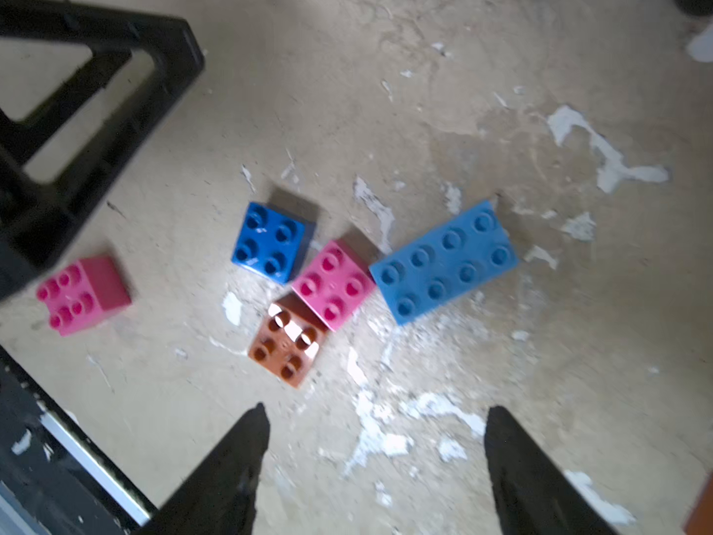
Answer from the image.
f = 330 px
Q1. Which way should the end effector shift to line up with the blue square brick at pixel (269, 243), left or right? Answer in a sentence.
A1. The side of the gripper that the blue square brick at pixel (269, 243) is on is the left.

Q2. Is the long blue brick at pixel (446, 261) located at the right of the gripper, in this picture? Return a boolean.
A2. True

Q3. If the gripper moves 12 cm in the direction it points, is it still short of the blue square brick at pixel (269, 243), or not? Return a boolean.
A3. False

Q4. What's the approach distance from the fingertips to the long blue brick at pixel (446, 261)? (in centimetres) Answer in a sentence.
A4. For the fingertips to be even with the long blue brick at pixel (446, 261), the arm must advance 7.4 cm.

